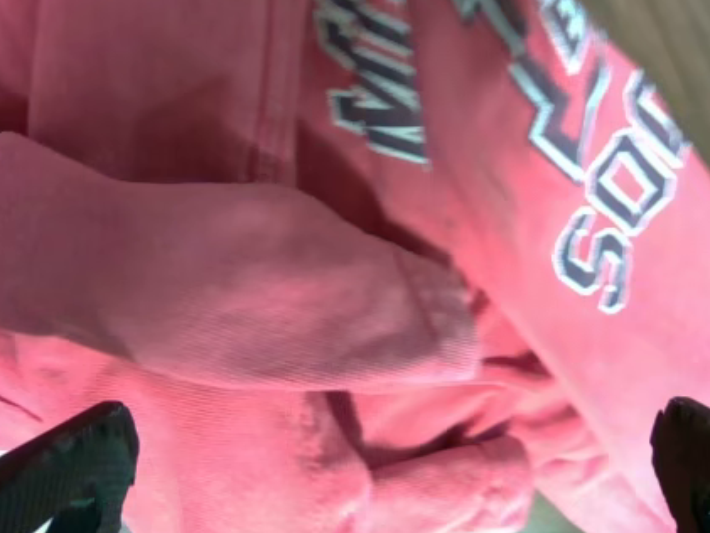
Prompt: Across and up/down, how far is the red cloth at (230, 199) from where the TCP is pointing?
Response: Left: 1.3in, up: 1.1in

Prompt: Still short of the red cloth at (230, 199) after the jaws advance 0.7in straight ahead?
Response: Yes

